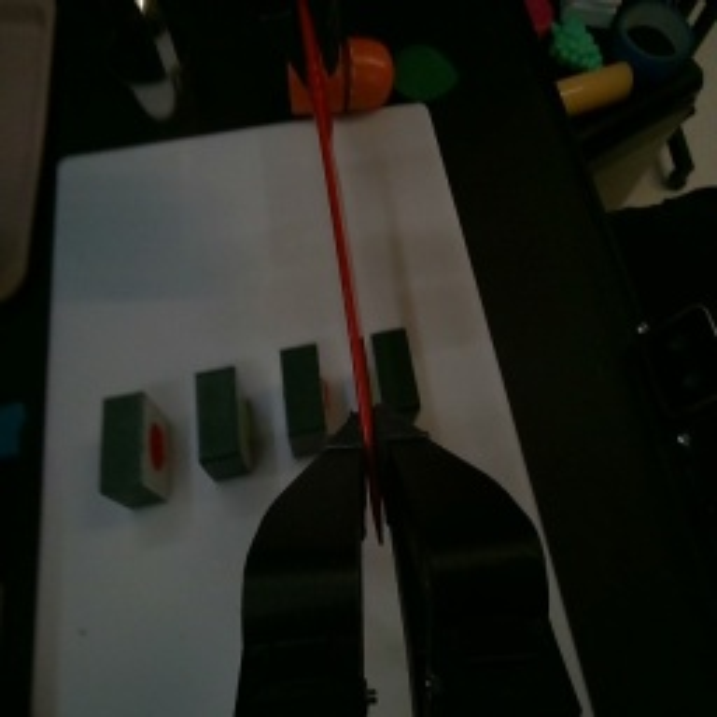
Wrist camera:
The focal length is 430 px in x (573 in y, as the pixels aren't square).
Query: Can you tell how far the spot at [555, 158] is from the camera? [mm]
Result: Depth: 298 millimetres.
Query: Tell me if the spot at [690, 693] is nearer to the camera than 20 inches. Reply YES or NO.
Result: YES
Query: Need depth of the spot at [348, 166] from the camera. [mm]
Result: 285 millimetres or so.
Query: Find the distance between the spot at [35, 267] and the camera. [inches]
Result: 9.8 inches, roughly.
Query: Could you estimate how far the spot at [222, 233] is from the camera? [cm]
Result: It's 26.0 centimetres away.
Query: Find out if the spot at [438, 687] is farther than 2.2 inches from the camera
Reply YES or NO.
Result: YES
